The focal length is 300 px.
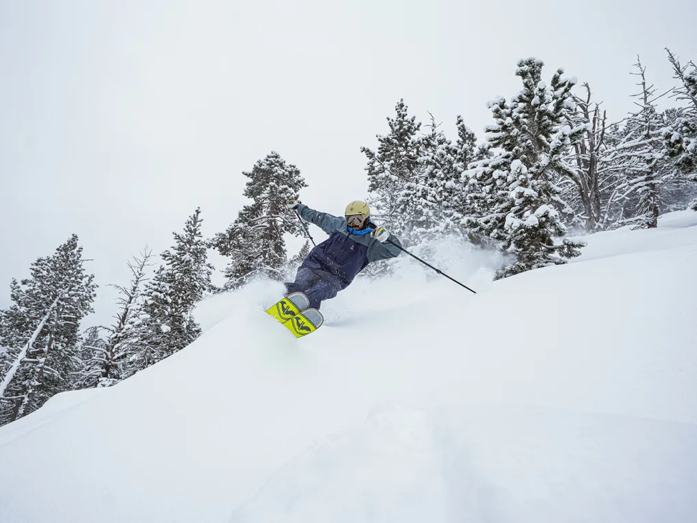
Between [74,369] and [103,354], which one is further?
[74,369]

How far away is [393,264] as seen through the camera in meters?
17.4

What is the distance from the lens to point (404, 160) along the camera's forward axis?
17775mm

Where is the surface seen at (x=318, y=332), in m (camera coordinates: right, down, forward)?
(-0.44, 1.02, 4.31)

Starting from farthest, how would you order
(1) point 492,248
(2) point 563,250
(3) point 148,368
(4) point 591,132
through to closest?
(4) point 591,132, (1) point 492,248, (2) point 563,250, (3) point 148,368

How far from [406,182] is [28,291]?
950 inches

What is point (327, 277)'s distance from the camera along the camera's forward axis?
5.58 metres

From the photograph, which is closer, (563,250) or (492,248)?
(563,250)

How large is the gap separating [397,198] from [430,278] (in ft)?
16.5

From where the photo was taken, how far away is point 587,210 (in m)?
17.2

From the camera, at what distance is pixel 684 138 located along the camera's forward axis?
9.29 m

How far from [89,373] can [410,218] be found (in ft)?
57.3

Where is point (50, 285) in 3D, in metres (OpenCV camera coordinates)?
(-17.71, 1.43, 16.81)

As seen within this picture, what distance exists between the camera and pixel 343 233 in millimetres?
5750

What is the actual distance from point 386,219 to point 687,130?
11275 mm

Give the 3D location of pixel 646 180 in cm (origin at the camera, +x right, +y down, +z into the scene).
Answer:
(1310, -356, 1411)

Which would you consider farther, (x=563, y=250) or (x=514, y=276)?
(x=563, y=250)

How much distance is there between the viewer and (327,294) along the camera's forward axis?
5.27m

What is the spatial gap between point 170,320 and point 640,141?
66.8 feet

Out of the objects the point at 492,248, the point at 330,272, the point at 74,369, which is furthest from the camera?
the point at 74,369

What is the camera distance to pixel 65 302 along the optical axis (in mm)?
16596

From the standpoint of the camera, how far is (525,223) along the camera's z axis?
9307mm

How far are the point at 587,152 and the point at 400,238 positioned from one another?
34.6 ft
